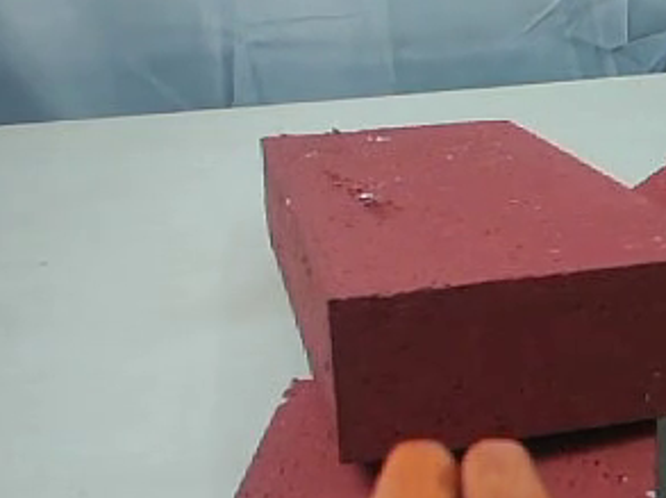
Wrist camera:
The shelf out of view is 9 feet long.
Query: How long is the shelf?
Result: 9 feet
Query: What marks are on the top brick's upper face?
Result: It has small pits and a few whitish specks.
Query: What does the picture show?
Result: A red brick rests on another red brick on a pale surface, with two orange fingertips at the bottom edge and a bluish sheet behind.
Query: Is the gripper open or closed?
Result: The two orange fingertips are close together with only a narrow gap, so it looks nearly closed.
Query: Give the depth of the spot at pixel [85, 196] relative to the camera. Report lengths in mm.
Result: 621
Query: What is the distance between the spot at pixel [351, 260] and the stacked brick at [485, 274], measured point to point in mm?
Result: 41
